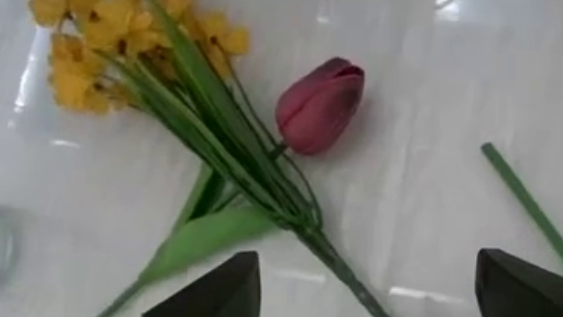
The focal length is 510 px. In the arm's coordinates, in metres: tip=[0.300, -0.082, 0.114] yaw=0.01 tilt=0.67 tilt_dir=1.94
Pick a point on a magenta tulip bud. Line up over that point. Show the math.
Magenta tulip bud: pixel (319, 101)
Spot straight below the gripper: (418, 306)
Error right in the picture ≈ -0.035 m
Error up in the picture ≈ 0.087 m
Picture right, in the arm's axes = (cos(yaw), sin(yaw)) = (cos(0.01), sin(0.01)) = (1.000, 0.010)
Picture up, in the arm's axes = (-sin(yaw), cos(yaw)) = (-0.010, 1.000)
Move = error right × picture right + error up × picture up = -0.035 × (1.000, 0.010) + 0.087 × (-0.010, 1.000) = (-0.036, 0.087) m
Target = tip + move = (0.300, -0.082) + (-0.036, 0.087) = (0.264, 0.005) m
Length of the move = √((-0.036)² + 0.087²) = 0.094 m
Already lined up (within 0.02 m)? 0.094 ≥ 0.02, so no
